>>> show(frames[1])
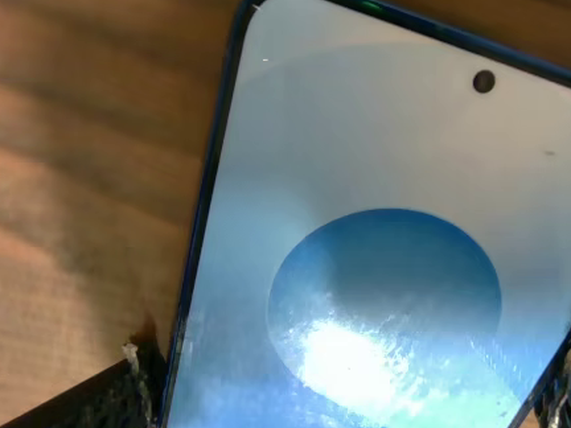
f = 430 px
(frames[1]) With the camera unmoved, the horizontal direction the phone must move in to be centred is left.
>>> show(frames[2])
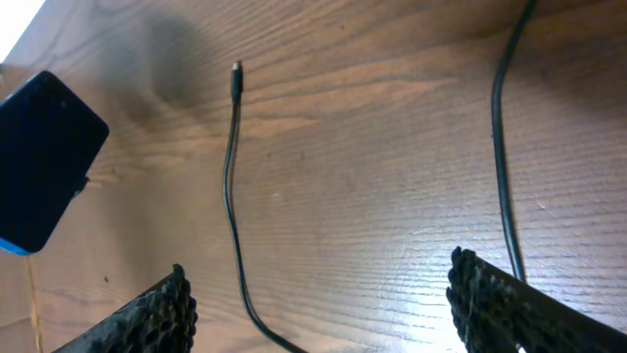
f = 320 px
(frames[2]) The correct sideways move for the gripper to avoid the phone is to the right.
